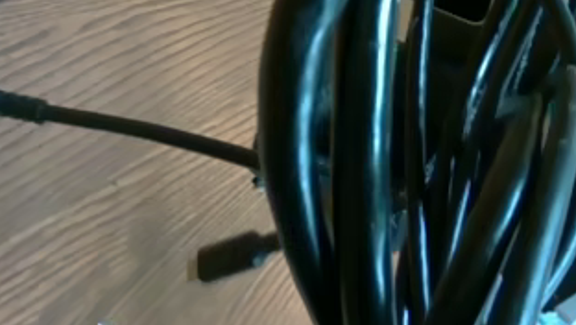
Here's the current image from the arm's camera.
(1) What's the range from the camera to the spot at pixel column 6, row 65? A rough figure will do.
Solution: Seen from the camera, the spot at pixel column 6, row 65 lies at a depth of 477 millimeters.
(2) Can you tell how far the spot at pixel column 71, row 192 is from the camera? A rough figure will do.
Solution: The spot at pixel column 71, row 192 lies at roughly 489 millimeters from the camera.
(3) I want to know how far the spot at pixel column 146, row 274 is from the camera. A rough figure will do.
Solution: Relative to the camera, the spot at pixel column 146, row 274 sits at a depth of 524 millimeters.
(4) For this image, is the camera closer to the spot at pixel column 122, row 115 or not, when compared with the spot at pixel column 30, row 141? Return a boolean.
Solution: false
(5) Depth estimate for the spot at pixel column 117, row 45, please. A rough figure will do.
Solution: Along the camera's viewing axis, the spot at pixel column 117, row 45 is 569 millimeters out.
